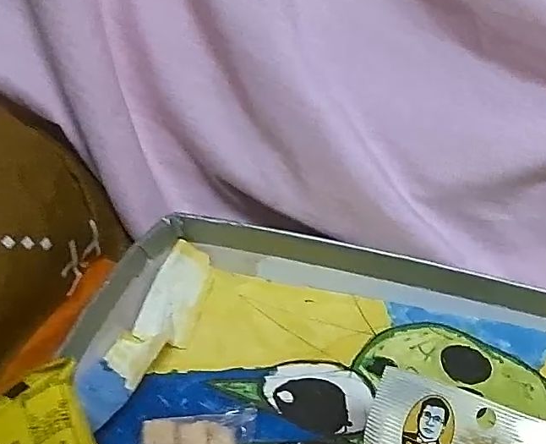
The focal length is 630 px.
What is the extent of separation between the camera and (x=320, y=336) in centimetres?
29.8

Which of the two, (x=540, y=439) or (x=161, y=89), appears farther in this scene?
(x=161, y=89)

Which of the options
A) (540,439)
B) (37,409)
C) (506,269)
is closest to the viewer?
(37,409)

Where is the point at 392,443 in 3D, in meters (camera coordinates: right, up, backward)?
(0.040, -0.074, -0.200)

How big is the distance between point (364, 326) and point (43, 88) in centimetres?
20.7

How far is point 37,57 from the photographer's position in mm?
318

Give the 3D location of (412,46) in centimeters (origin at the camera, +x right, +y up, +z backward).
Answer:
(6.7, 8.7, -29.7)

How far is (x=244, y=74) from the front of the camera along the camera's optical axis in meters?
0.302

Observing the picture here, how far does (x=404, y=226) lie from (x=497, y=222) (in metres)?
0.048

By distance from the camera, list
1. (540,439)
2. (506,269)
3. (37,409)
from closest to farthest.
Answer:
1. (37,409)
2. (540,439)
3. (506,269)

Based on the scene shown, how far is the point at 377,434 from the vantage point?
201 mm

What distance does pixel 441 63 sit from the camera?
0.295 meters

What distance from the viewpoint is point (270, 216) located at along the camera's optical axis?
322 millimetres

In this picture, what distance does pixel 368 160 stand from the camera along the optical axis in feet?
0.976

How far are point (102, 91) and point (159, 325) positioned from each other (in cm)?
12.0

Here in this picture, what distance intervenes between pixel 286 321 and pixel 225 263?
46mm

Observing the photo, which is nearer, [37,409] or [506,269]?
[37,409]

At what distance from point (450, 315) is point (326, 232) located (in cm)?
7.5

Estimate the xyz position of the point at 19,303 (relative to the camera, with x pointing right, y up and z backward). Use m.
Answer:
(-0.108, -0.032, -0.253)

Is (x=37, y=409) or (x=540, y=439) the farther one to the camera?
(x=540, y=439)

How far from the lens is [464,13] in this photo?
285mm

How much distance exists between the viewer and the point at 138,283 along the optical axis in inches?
11.64

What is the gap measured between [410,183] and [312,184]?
1.87 inches
